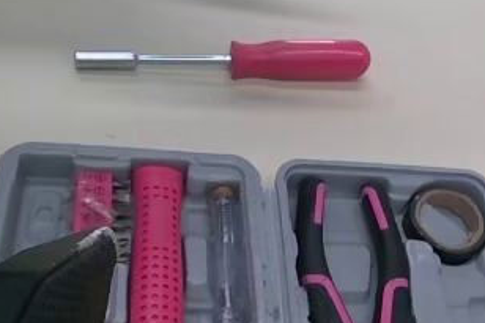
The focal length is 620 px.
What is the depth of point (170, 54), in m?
0.369
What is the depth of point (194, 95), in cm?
35.2
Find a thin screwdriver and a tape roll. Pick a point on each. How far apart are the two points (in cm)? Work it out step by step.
Thin screwdriver: pixel (284, 59), depth ≈ 36.1 cm
Tape roll: pixel (436, 196), depth ≈ 32.2 cm
Offset across the image ≈ 11.4 cm
Depth offset = 36.1 - 32.2 = 3.9 cm
Straight-line distance = √(offset across the image² + depth offset²) = √(11.4² + 3.9²) = 12.0 cm
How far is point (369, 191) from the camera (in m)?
0.309
